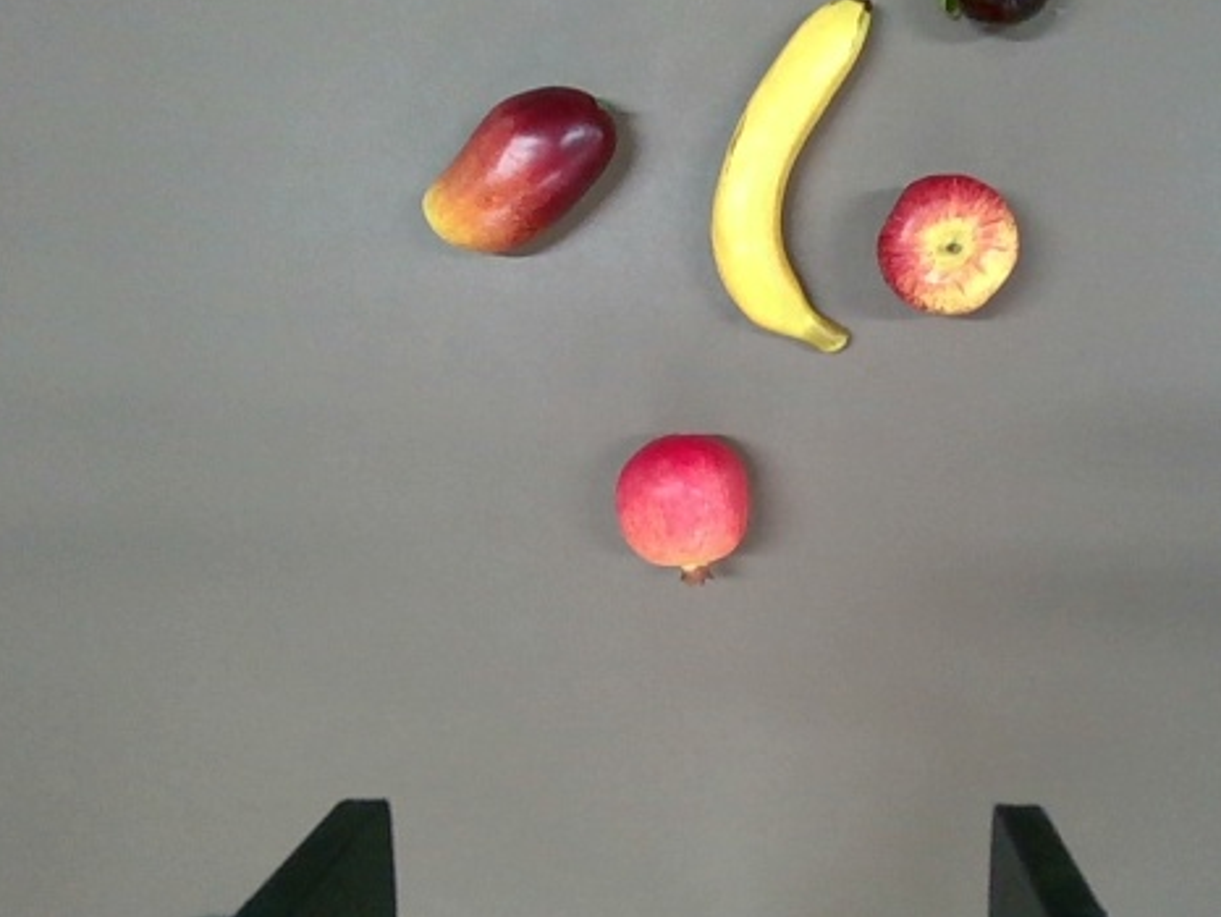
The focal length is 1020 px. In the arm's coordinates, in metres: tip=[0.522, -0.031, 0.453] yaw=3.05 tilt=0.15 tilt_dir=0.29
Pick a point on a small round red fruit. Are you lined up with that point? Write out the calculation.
Small round red fruit: at (685, 493)
Spot straight below the gripper: (844, 465)
Gap right in the image ≈ -0.086 m
Gap up in the image ≈ -0.007 m
Image right, in the arm's axes = (cos(yaw), sin(yaw)) = (cos(3.05), sin(3.05)) = (-0.996, 0.091)
Image up, in the arm's axes = (-sin(yaw), cos(yaw)) = (-0.091, -0.996)
Move = gap right · image right + gap up · image up = -0.086 · (-0.996, 0.091) + (-0.007) · (-0.091, -0.996) = (0.086, -0.001) m
New position = tip + move = (0.522, -0.031) + (0.086, -0.001) = (0.608, -0.032) m
Length of the move = √(0.086² + (-0.001)²) = 0.086 m
Lined up (within 0.02 m)? 0.086 ≥ 0.02, so no
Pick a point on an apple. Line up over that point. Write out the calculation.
Apple: at (947, 244)
Spot straight below the gripper: (844, 465)
Gap right in the image ≈ 0.057 m
Gap up in the image ≈ 0.124 m
Image right, in the arm's axes = (cos(yaw), sin(yaw)) = (cos(3.05), sin(3.05)) = (-0.996, 0.091)
Image up, in the arm's axes = (-sin(yaw), cos(yaw)) = (-0.091, -0.996)
Move = gap right · image right + gap up · image up = 0.057 · (-0.996, 0.091) + 0.124 · (-0.091, -0.996) = (-0.068, -0.118) m
New position = tip + move = (0.522, -0.031) + (-0.068, -0.118) = (0.454, -0.149) m
Length of the move = √((-0.068)² + (-0.118)²) = 0.136 m
Already lined up (within 0.02 m)? 0.136 ≥ 0.02, so no
